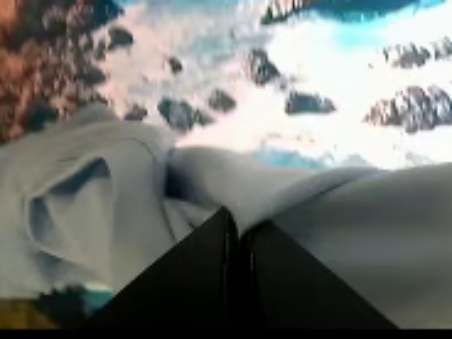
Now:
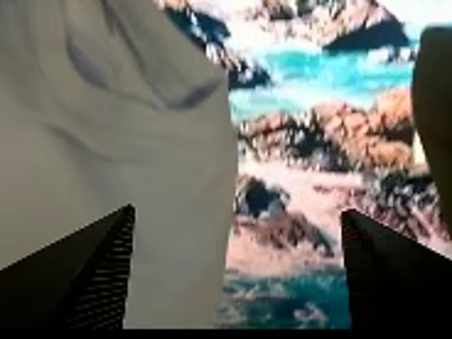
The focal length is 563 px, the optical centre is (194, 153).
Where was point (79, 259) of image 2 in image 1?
on the gripper
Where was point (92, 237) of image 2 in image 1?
on the gripper
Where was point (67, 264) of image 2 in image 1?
on the gripper
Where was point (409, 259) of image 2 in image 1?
on the gripper
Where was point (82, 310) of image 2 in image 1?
on the gripper
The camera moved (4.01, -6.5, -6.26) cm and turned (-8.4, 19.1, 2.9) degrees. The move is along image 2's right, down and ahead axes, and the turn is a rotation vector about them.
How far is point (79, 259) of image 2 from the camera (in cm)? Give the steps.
In image 1: it moves with the camera, so can't triangulate
Estimated depth ≈ 13.7 cm
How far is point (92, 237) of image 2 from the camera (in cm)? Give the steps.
In image 1: it moves with the camera, so can't triangulate
Estimated depth ≈ 15.1 cm
